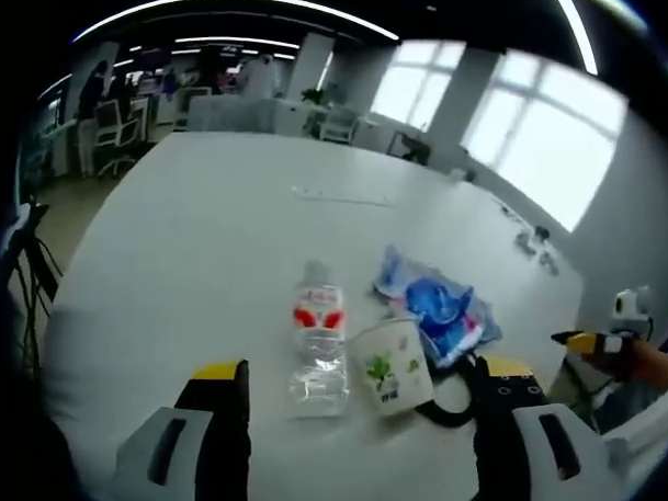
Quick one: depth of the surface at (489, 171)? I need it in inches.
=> The surface at (489, 171) sits about 84.8 inches away.
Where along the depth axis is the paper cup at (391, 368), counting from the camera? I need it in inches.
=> It's roughly 6.8 inches from the lens.
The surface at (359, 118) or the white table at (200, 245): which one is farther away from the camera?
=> That's the surface at (359, 118).
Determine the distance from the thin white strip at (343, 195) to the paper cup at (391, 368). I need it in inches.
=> Best guess: 17.6 inches.
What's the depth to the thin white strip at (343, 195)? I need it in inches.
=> Looks like 21.9 inches.
